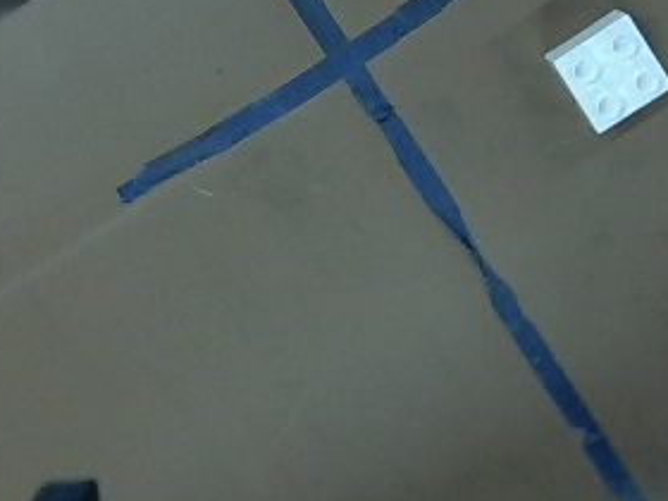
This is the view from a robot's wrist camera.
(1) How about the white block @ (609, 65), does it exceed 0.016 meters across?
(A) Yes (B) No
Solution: (A)
